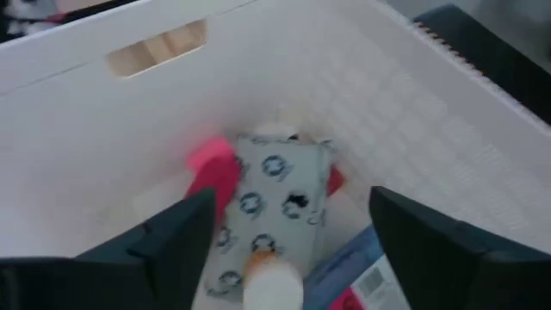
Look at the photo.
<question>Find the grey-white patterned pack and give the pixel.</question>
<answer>column 267, row 202</answer>
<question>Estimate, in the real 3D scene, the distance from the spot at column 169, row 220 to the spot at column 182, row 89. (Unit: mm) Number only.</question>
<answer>217</answer>
